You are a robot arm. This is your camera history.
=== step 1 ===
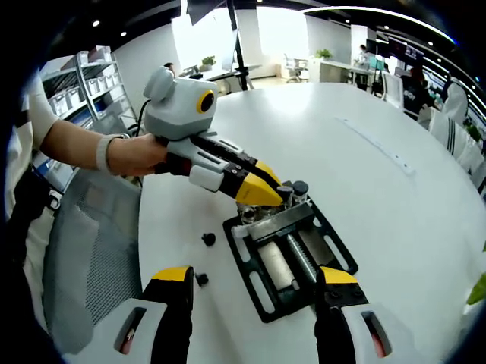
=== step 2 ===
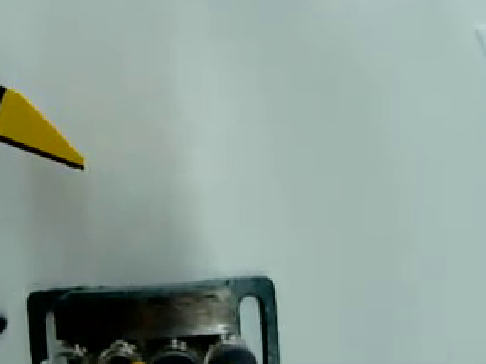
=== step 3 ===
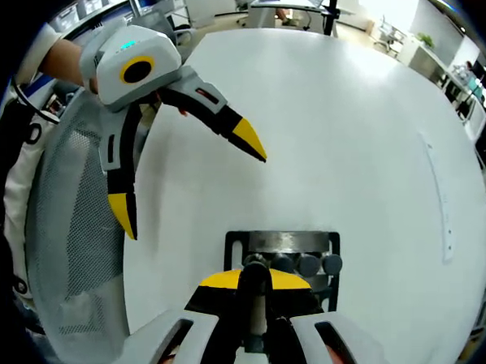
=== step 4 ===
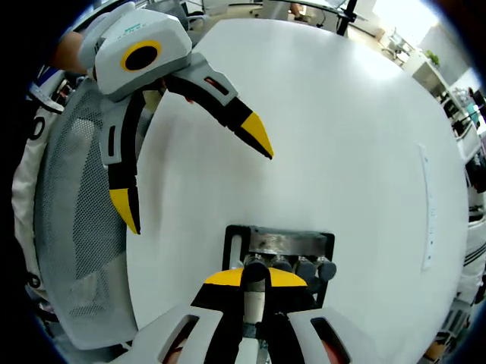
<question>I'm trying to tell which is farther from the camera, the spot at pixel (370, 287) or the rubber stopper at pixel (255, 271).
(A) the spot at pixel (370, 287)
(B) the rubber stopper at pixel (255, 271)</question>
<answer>A</answer>
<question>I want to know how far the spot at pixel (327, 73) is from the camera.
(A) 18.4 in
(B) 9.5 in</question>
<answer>B</answer>
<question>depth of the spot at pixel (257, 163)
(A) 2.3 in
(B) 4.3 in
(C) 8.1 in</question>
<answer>C</answer>
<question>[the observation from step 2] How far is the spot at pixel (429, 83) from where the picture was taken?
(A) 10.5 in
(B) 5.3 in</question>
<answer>A</answer>
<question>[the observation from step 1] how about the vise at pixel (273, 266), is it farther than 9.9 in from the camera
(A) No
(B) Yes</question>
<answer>A</answer>
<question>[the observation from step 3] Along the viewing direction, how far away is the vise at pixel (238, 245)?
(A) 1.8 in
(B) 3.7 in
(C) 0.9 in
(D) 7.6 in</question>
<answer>D</answer>
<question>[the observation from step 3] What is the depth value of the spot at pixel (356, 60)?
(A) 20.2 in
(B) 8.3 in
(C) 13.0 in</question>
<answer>C</answer>
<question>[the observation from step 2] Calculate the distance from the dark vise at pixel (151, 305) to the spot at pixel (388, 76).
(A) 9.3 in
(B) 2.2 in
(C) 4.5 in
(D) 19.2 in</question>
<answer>A</answer>
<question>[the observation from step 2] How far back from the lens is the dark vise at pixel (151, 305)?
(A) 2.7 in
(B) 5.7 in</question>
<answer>B</answer>
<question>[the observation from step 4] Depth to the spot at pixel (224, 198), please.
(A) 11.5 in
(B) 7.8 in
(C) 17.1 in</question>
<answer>B</answer>
